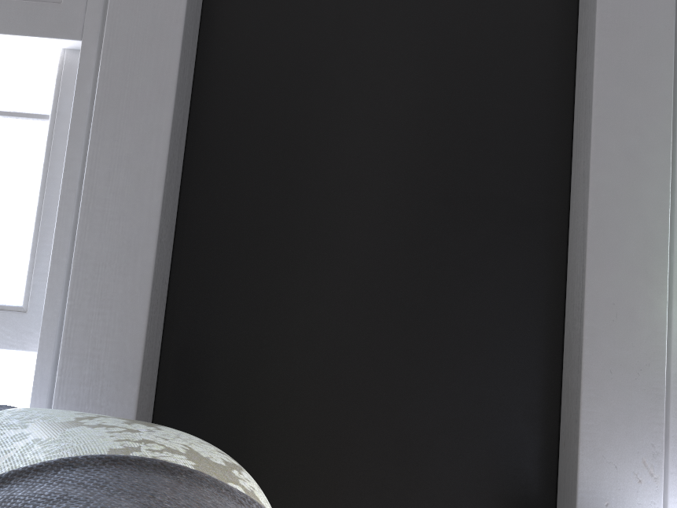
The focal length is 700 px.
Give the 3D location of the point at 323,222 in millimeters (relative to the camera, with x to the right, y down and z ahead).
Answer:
(-36, -74, 1665)

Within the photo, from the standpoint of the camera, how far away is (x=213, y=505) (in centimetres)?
60

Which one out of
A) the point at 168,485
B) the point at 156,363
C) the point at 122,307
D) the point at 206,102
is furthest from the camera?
the point at 206,102

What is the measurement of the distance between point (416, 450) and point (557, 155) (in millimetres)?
778

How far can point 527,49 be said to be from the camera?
1.72 m

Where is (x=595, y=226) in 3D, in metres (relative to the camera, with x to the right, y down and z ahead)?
(0.56, -0.06, 1.51)

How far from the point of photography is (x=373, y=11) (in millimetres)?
1736

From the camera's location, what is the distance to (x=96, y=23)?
1625 millimetres

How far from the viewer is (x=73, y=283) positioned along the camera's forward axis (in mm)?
1513

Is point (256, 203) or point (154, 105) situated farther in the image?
point (256, 203)

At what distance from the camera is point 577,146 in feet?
5.37

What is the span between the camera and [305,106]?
170 cm

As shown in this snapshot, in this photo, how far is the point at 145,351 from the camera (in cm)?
151

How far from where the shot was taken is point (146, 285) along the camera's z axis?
1.51 m

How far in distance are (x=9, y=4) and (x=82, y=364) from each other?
0.86 metres

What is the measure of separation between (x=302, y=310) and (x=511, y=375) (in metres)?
0.51

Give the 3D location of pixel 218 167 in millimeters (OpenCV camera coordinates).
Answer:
(-290, -208, 1687)

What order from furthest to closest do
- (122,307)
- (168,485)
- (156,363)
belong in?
(156,363)
(122,307)
(168,485)

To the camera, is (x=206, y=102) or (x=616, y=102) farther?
(x=206, y=102)

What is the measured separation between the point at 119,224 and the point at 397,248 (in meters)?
0.63

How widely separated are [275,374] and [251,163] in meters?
0.51

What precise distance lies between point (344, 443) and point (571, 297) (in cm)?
62
